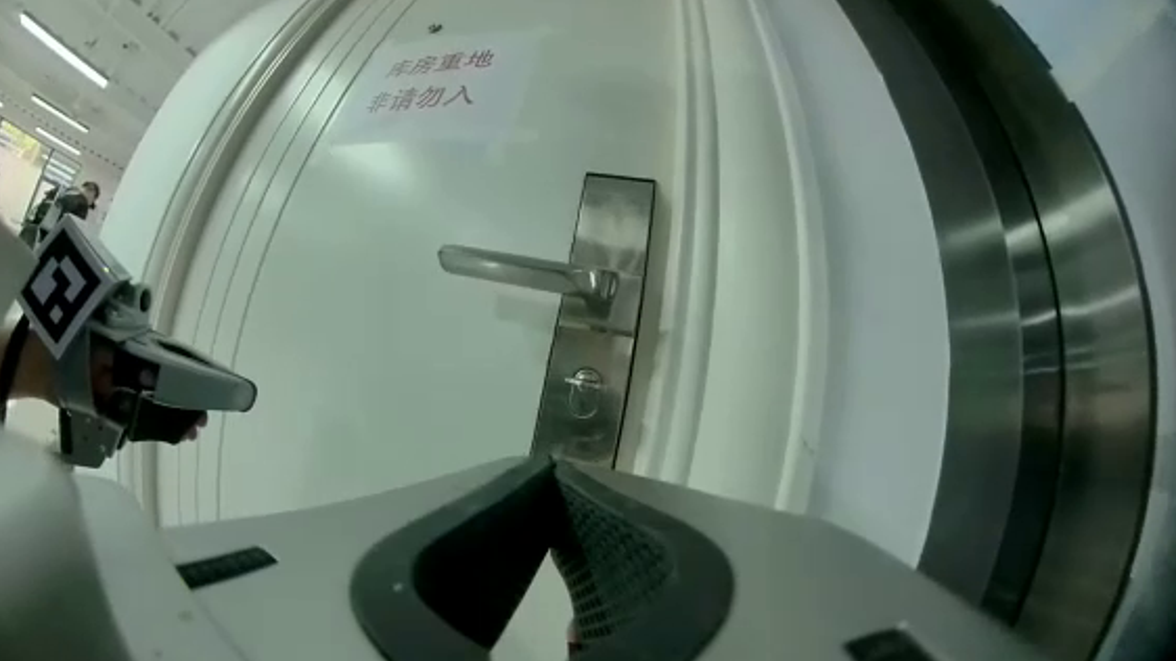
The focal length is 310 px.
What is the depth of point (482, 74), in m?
0.369
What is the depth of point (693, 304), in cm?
23.1
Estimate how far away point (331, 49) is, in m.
0.473
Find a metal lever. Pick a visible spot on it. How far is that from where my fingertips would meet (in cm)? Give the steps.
Where the fingertips would meet: pixel (542, 452), depth ≈ 10.7 cm
Metal lever: pixel (515, 270), depth ≈ 21.6 cm
Ahead = object depth - fingertip depth = 21.6 - 10.7 = 10.9 cm
Right of the fingertips ≈ -2.5 cm
Down from the fingertips ≈ -7.6 cm
Straight-line distance = √(ahead² + right² + down²) = √(10.9² + (-2.5)² + (-7.6)²) = 13.5 cm
